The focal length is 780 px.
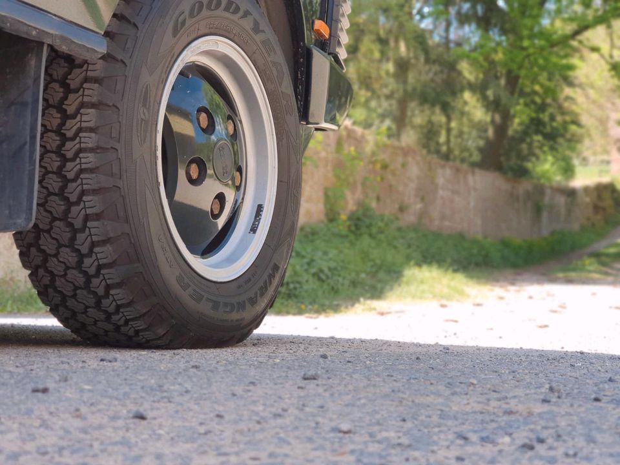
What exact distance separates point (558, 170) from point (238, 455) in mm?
32351

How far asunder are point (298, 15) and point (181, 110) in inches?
32.5

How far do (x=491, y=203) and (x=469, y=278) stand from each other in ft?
21.9

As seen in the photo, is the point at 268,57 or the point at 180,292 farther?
the point at 268,57

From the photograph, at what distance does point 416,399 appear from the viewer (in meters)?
1.90

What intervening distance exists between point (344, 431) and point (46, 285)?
1.22 m

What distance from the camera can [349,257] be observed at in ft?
31.9

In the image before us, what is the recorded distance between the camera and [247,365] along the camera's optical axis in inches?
86.6

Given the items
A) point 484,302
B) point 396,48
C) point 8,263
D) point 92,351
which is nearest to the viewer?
point 92,351

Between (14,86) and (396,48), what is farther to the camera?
(396,48)

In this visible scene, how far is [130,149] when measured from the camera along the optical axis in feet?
7.32

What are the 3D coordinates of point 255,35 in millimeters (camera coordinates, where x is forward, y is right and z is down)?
(2842, -199, -719)

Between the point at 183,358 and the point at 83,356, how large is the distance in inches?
11.8

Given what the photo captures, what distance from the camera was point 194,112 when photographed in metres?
2.66

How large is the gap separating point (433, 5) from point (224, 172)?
1563cm

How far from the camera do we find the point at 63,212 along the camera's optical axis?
7.26ft

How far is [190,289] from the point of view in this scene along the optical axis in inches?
97.3

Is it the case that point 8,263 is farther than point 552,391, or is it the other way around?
point 8,263

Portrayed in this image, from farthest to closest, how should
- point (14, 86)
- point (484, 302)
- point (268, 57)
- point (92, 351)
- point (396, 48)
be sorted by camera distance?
1. point (396, 48)
2. point (484, 302)
3. point (268, 57)
4. point (92, 351)
5. point (14, 86)

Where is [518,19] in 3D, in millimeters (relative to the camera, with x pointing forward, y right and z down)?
(16859, 4530, -4628)

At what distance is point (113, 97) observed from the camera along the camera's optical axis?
2.21m

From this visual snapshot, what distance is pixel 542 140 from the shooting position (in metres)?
21.5

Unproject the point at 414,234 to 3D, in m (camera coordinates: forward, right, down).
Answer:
(12.79, 1.72, 0.03)
